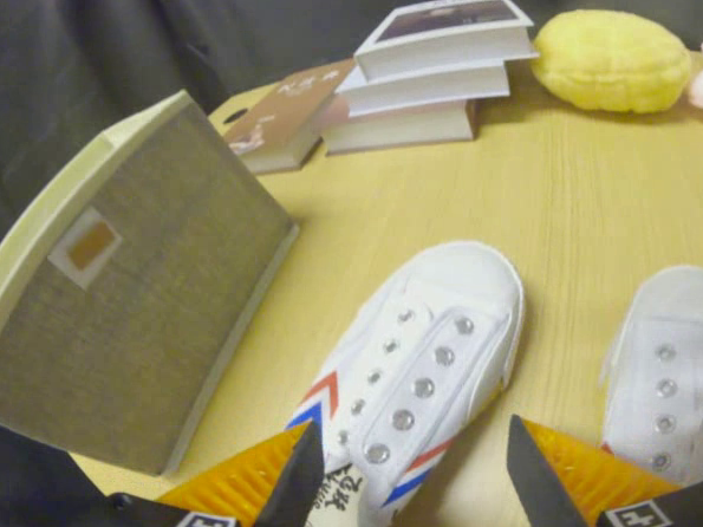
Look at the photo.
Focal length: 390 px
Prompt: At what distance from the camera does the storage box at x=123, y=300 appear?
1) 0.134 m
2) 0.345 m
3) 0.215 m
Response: 3

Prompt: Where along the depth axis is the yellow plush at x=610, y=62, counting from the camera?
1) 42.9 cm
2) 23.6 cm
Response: 2

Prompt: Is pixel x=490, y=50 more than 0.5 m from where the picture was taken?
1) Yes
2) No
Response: 2

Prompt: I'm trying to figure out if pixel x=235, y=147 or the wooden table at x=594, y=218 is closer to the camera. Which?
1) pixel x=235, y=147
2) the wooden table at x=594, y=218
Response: 2

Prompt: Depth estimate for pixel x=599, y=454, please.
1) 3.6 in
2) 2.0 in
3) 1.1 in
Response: 1

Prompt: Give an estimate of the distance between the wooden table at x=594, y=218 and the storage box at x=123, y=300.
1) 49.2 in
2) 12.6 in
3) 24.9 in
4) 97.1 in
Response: 2

